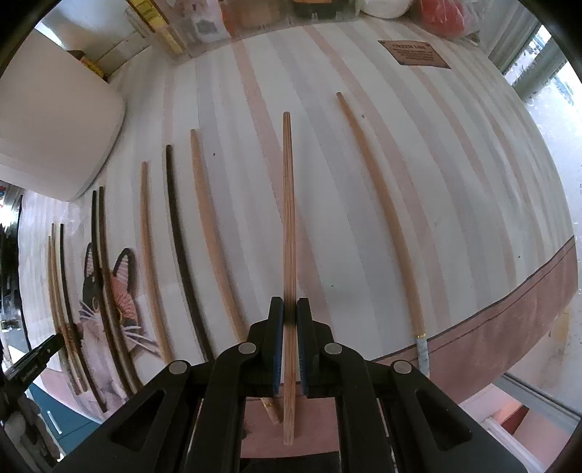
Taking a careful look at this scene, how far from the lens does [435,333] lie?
12.8 centimetres

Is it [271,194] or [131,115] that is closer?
[271,194]

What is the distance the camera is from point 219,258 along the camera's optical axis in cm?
15.1

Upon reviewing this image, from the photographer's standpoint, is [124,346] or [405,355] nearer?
[405,355]

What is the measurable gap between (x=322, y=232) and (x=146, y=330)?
0.17 m

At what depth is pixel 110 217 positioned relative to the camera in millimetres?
170

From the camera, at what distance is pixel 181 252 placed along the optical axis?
6.10 inches

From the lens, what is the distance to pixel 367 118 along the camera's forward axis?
148 mm

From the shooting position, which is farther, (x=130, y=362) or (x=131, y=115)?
(x=131, y=115)

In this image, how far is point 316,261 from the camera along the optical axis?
14.3 centimetres

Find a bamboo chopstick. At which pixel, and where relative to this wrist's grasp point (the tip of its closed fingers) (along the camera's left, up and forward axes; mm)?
[289,218], offset (2, 53, -1)

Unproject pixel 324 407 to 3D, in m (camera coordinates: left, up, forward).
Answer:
(-0.024, -0.116, 0.132)

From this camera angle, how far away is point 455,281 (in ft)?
0.42

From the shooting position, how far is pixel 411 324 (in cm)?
13.1

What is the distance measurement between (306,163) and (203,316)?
0.13 m

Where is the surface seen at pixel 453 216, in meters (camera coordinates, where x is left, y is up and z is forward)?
(-0.120, 0.023, 0.134)

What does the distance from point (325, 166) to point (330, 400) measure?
0.548 feet

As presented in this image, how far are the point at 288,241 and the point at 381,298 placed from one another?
0.07m
